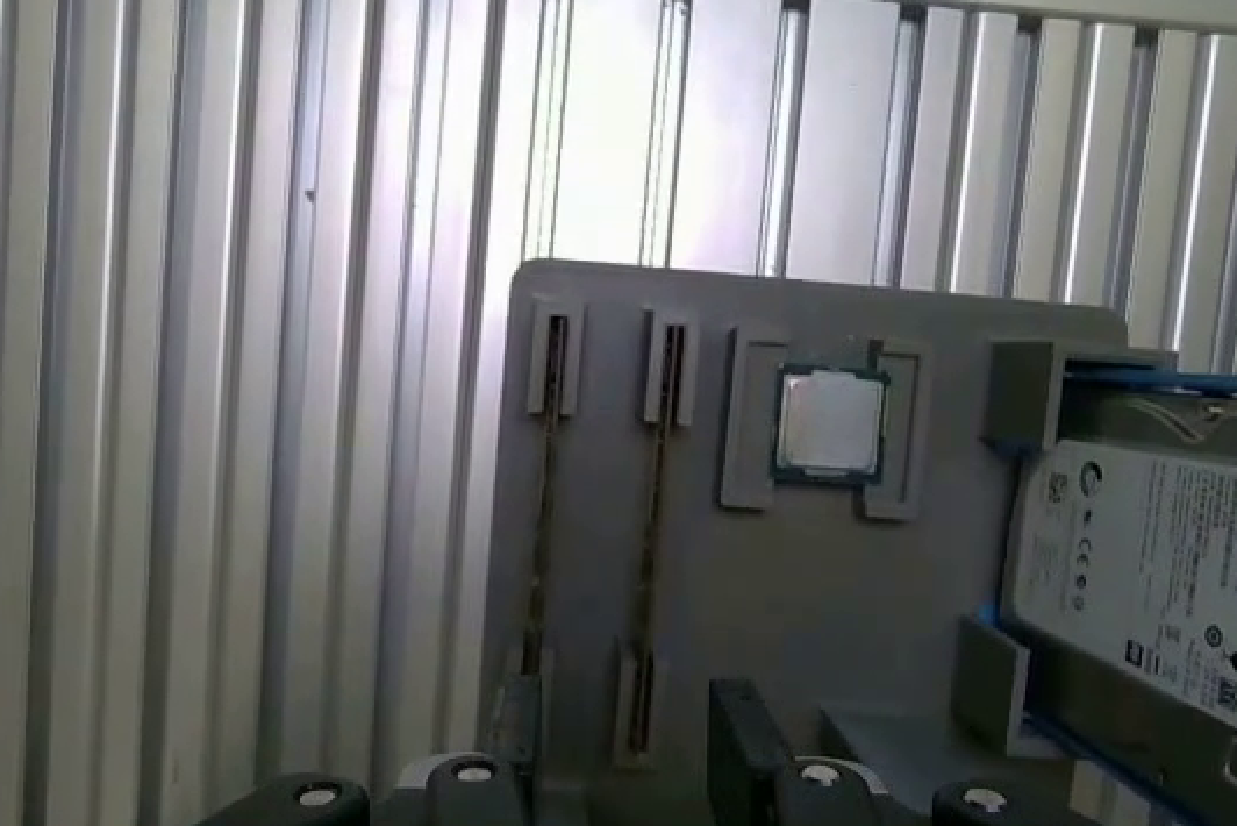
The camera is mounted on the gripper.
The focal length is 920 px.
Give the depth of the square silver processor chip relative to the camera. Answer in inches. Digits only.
11.5

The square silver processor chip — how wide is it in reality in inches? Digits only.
1.3

